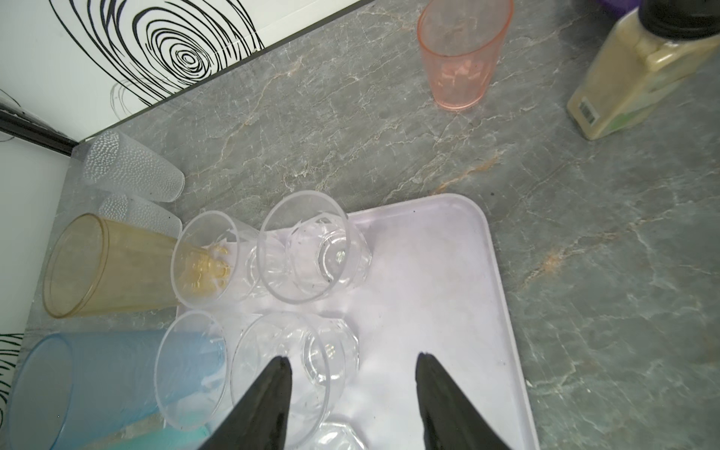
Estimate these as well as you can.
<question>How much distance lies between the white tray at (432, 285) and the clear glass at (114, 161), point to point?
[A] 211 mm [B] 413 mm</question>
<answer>B</answer>
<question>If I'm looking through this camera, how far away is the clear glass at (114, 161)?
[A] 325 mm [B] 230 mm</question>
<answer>A</answer>
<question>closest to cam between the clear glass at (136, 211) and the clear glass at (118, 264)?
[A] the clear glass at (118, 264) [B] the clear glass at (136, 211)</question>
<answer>A</answer>
